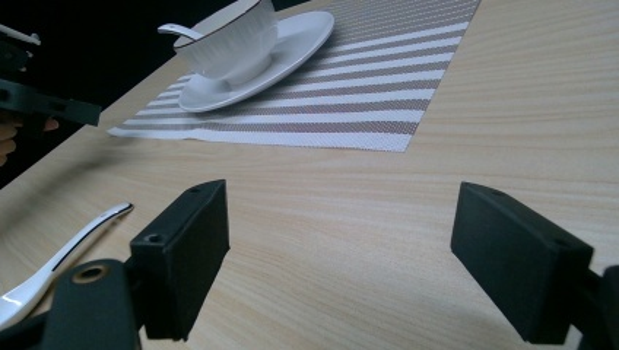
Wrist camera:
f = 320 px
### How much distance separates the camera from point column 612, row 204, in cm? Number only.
11.2

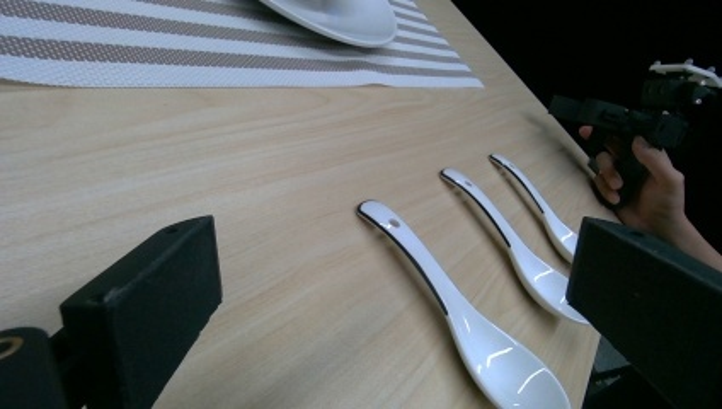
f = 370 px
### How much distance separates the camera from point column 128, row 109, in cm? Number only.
15.1

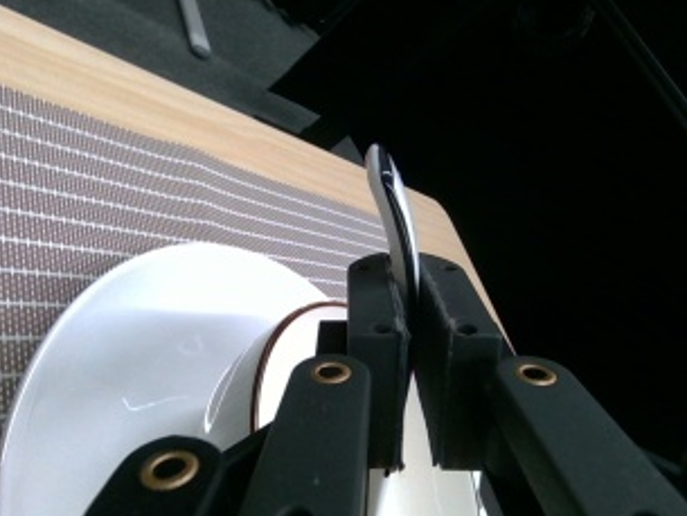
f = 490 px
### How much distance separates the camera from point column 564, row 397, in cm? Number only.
6.3

